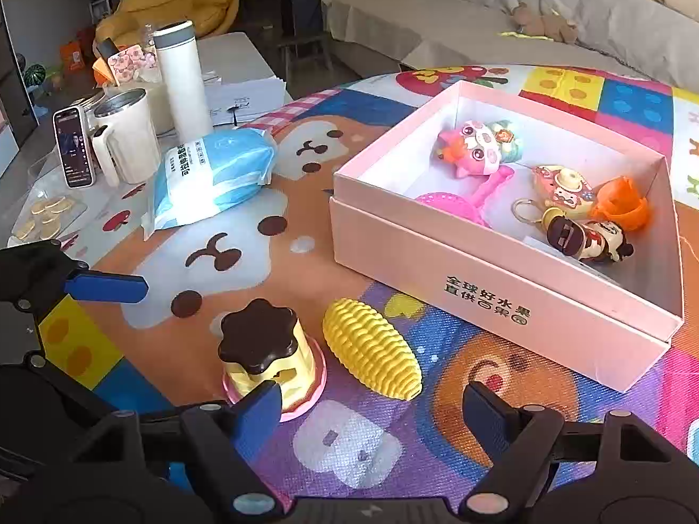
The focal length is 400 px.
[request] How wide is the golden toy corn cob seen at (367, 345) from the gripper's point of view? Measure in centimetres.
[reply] About 3.0 centimetres.
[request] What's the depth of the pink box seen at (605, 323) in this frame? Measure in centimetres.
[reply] About 17.0 centimetres.
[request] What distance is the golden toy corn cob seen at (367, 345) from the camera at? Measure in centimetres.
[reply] About 18.7 centimetres.
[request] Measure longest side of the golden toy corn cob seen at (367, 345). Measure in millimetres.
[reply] About 63 millimetres.
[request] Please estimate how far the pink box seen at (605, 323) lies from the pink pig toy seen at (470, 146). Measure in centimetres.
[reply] About 19.4 centimetres.
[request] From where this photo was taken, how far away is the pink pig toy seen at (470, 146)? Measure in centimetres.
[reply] About 30.4 centimetres.
